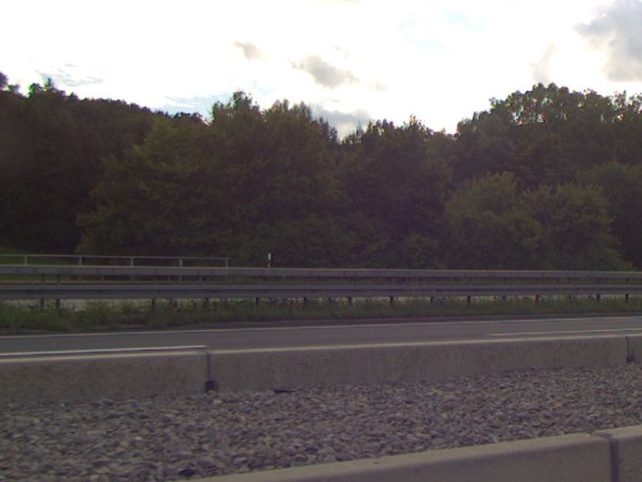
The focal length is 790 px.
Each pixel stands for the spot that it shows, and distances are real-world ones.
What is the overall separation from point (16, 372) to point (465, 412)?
2.41 meters

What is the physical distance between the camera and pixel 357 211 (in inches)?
1684

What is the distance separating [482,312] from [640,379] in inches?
697

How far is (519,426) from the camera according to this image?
13.0ft

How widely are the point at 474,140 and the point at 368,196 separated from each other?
28.8 m

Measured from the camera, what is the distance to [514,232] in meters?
45.7

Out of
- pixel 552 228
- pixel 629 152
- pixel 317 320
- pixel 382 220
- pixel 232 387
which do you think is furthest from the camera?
pixel 629 152

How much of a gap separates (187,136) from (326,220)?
26.7 feet

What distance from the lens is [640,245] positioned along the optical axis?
2570 inches

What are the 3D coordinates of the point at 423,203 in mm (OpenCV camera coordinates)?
(5745, -1995, 43583)

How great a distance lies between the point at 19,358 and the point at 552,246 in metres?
45.4

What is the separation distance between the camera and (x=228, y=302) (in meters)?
20.1

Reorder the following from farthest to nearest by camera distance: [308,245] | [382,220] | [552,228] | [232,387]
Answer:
[552,228], [382,220], [308,245], [232,387]

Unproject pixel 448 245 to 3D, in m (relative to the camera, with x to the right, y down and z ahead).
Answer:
(7.07, 0.23, 43.43)

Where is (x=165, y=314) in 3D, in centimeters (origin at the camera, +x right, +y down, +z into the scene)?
(-361, 166, 1928)

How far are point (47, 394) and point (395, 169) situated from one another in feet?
138

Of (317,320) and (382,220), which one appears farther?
(382,220)

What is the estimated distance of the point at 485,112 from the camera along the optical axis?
71.5 metres

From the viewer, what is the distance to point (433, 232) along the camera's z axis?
4399cm

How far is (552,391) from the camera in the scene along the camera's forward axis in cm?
484

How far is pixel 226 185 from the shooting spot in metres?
44.5

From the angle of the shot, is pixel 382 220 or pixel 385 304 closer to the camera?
pixel 385 304

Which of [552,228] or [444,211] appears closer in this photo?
[444,211]
